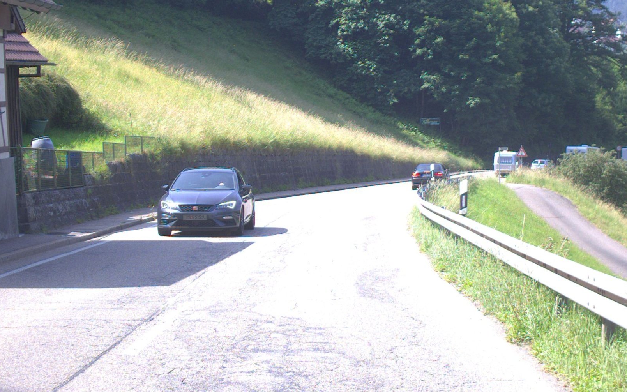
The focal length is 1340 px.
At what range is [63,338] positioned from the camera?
37.9 ft

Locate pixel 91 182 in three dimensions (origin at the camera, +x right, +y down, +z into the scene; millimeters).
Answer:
(-5611, -341, 33766)

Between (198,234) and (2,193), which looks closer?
(2,193)

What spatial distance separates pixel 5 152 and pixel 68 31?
47.6 m

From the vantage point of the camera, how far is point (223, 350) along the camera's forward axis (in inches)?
431

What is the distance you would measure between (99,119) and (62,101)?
2855 millimetres

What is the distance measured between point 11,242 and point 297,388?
15.1m

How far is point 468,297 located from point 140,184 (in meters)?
27.1

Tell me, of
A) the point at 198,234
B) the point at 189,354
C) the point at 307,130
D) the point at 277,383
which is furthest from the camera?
the point at 307,130

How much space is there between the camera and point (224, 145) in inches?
2126

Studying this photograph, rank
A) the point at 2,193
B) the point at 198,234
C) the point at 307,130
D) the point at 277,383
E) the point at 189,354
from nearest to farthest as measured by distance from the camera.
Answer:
the point at 277,383, the point at 189,354, the point at 2,193, the point at 198,234, the point at 307,130

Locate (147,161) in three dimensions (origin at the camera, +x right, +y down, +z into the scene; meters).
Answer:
(-5.40, -1.11, 43.47)

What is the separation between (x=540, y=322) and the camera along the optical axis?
11.4m

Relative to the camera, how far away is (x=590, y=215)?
235 feet

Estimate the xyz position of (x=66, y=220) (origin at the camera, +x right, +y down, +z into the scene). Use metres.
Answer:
(-5.40, 0.53, 29.19)

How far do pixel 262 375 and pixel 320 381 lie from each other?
0.45 meters

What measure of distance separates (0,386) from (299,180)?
57.2 meters

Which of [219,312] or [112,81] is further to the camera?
[112,81]

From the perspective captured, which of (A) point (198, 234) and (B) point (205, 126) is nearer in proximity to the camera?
(A) point (198, 234)

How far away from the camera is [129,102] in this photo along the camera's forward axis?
51.5 m

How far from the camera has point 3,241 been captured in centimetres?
2348

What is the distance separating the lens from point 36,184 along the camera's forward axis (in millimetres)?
26780

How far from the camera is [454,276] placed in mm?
18533
